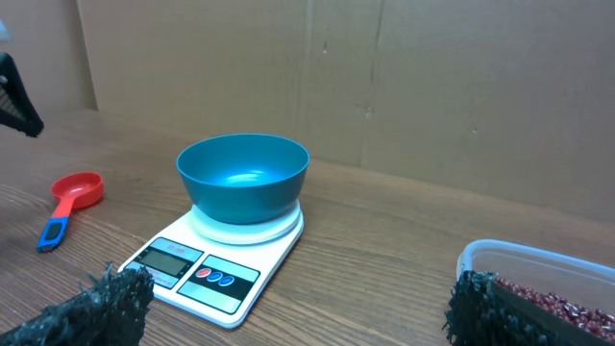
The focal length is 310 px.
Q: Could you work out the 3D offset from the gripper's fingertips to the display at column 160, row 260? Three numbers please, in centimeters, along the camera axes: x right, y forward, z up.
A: (-15.8, 24.6, -6.3)
